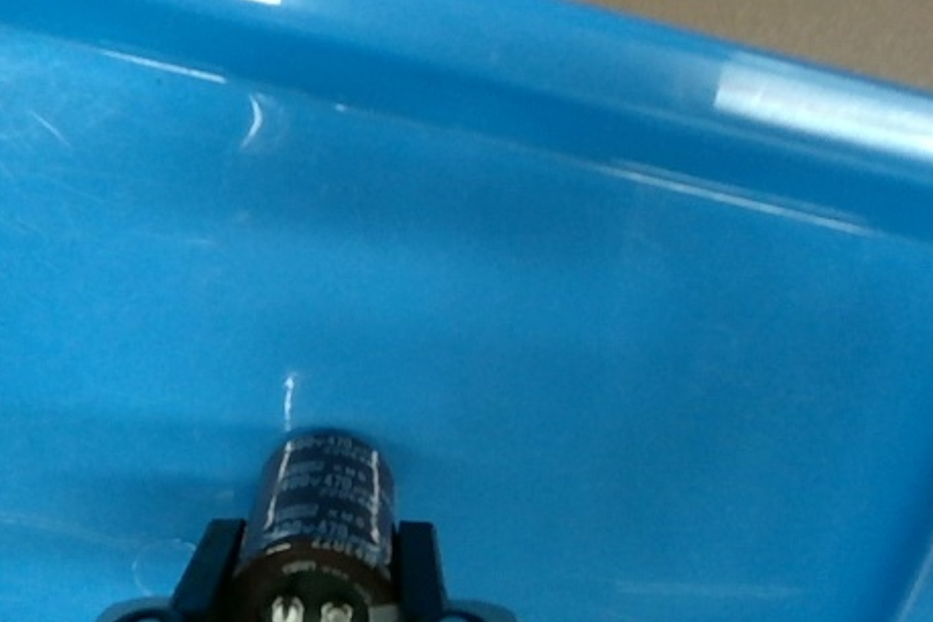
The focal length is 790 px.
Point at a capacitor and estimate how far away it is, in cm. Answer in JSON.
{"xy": [314, 604], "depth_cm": 13.4}
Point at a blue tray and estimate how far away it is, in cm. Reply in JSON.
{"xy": [110, 188], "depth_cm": 15.5}
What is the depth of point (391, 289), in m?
0.163
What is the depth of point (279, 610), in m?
0.133
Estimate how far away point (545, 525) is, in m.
0.179
